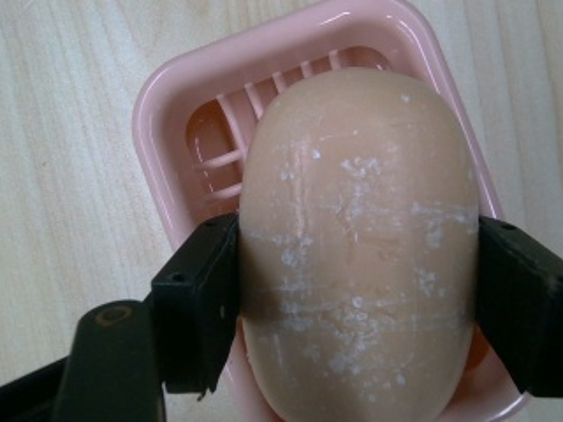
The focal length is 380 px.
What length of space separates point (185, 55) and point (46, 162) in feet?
0.240

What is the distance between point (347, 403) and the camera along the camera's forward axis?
7.3 centimetres

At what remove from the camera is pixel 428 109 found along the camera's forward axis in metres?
0.072

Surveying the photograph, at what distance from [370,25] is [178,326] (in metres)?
0.084

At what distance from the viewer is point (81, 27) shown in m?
0.137

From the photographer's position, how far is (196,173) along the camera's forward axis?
107 millimetres

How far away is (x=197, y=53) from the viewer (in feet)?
0.327

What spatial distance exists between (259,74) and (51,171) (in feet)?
0.283

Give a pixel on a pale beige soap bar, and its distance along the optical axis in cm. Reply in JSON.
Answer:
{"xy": [358, 176], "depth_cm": 6.9}

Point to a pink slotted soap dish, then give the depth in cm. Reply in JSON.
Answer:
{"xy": [155, 113], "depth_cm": 10.1}

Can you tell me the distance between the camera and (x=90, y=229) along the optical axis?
5.48 inches

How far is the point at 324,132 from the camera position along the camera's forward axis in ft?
0.233

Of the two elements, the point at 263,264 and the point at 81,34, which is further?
the point at 81,34

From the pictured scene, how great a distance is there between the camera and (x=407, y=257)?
69 mm

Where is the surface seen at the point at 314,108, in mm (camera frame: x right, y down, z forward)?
(6, -20, 73)

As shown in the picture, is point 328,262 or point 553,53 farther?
point 553,53

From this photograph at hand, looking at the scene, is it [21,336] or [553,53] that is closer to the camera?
[553,53]

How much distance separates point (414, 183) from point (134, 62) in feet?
0.363

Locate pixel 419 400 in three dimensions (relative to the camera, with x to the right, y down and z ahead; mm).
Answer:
(27, 37, 72)
